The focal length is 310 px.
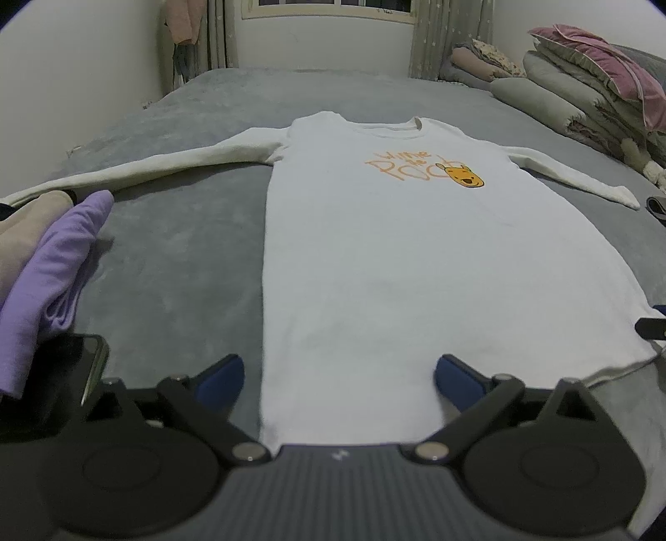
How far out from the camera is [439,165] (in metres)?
0.35

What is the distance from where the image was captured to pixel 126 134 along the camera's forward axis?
1.431 ft

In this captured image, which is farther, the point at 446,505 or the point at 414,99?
the point at 414,99

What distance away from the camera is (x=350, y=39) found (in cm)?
190.3

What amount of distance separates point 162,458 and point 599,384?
217mm

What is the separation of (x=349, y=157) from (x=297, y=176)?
0.263ft

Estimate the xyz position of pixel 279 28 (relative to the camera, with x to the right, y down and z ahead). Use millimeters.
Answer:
(-479, -1999, 1762)

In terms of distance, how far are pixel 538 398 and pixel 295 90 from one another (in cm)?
87.8

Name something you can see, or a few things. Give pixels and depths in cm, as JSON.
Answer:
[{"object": "phone", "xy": [94, 366], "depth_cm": 12.3}, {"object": "white long-sleeved shirt", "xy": [396, 258], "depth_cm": 21.2}]

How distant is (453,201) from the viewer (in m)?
0.28

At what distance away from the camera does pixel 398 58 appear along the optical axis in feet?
6.70

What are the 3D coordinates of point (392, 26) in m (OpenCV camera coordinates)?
(0.422, -2.096, 1.839)

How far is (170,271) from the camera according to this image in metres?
0.19

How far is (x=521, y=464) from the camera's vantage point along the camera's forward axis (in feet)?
0.16

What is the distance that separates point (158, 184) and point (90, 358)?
0.23 metres

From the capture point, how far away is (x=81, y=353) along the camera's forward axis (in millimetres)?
126

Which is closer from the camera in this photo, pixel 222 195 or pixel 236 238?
pixel 236 238

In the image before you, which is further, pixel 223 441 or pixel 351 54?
pixel 351 54
